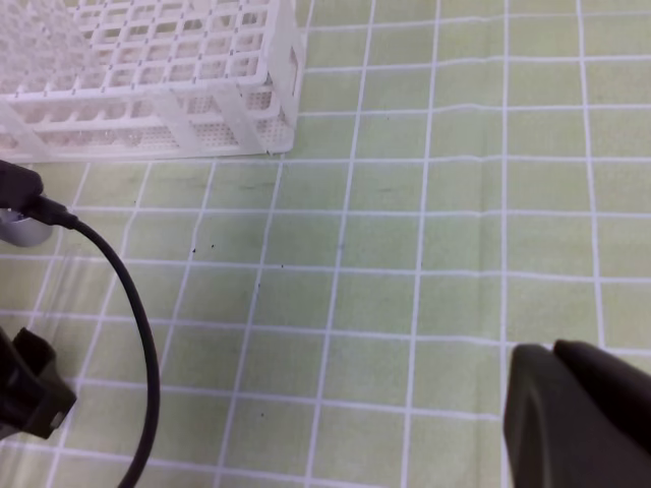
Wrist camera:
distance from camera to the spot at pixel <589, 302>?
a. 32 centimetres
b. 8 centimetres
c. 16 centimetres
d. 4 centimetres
a. 32 centimetres
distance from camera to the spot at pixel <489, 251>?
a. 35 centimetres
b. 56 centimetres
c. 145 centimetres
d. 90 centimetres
a. 35 centimetres
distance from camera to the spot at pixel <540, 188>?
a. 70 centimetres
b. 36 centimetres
b. 36 centimetres
